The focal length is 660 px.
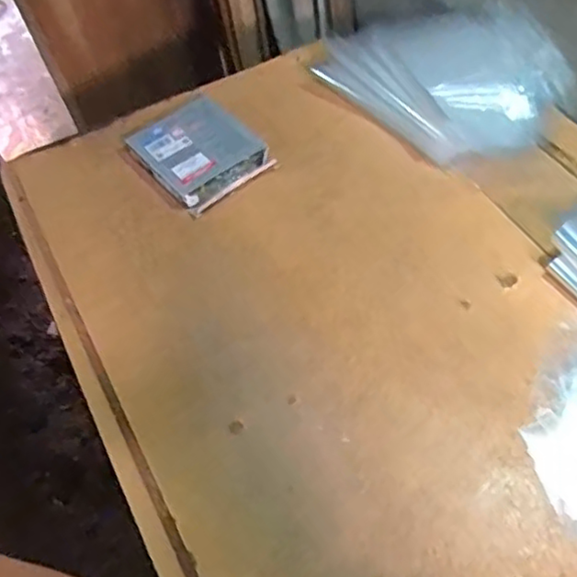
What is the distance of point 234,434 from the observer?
656 millimetres

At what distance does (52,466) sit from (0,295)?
1.814 feet

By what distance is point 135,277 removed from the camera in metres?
0.770

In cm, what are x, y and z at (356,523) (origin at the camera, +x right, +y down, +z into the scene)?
(6.1, 21.2, 59.6)

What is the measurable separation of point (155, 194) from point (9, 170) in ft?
0.709

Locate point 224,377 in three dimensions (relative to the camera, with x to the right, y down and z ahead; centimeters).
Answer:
(-6.6, 9.2, 68.7)

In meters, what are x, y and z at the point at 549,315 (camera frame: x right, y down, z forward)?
(0.289, 0.030, 0.725)

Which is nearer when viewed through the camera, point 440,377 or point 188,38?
point 440,377

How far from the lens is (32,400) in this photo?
1.662 m

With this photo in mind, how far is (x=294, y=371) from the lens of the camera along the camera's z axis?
68.6 cm

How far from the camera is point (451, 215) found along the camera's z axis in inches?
32.23

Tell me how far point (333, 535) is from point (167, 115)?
601mm

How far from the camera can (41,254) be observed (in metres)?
0.820

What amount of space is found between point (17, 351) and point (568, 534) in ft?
5.019

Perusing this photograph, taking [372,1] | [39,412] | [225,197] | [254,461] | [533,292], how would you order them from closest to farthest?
1. [254,461]
2. [533,292]
3. [225,197]
4. [372,1]
5. [39,412]

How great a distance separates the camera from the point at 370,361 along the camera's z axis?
2.273ft

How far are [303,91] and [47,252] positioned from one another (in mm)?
418

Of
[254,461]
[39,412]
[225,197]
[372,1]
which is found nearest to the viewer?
[254,461]

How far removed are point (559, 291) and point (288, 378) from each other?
324 millimetres

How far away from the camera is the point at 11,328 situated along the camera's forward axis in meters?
1.824

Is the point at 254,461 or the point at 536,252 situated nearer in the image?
the point at 254,461

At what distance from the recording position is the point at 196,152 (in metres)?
0.858

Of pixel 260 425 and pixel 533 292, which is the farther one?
pixel 533 292
